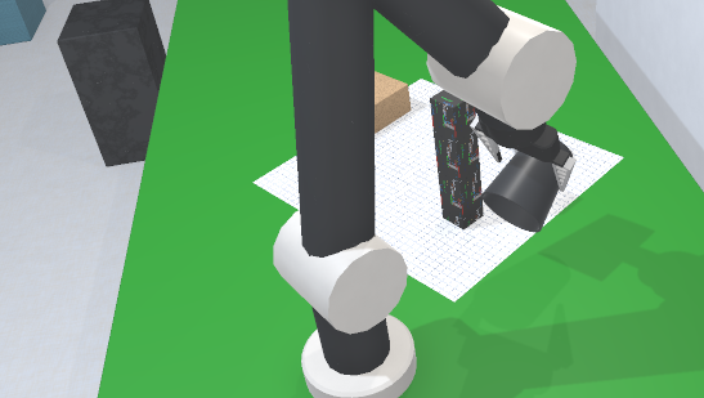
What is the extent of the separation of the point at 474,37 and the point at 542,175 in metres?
0.301

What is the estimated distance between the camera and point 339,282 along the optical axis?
84.1 cm

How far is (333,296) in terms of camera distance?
2.774 feet

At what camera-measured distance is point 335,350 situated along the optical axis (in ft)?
3.091

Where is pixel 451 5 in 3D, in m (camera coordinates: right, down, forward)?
(0.088, -0.173, 0.743)

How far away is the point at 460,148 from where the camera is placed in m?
1.102

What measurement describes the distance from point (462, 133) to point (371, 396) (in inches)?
14.22

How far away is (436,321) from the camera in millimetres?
1053

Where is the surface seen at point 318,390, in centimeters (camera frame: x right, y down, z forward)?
(-3.7, 21.6, 96.0)

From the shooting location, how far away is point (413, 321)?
106.0 centimetres

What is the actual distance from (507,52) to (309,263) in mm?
295

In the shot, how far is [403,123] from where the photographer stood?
142.6cm

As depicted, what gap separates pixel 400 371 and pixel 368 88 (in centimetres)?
34.8

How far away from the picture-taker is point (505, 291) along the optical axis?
1.075 meters

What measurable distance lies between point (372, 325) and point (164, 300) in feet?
1.248

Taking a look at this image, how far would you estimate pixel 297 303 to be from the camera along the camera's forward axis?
111.8 centimetres

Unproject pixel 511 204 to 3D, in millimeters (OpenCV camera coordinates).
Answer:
(206, 7, 1079)
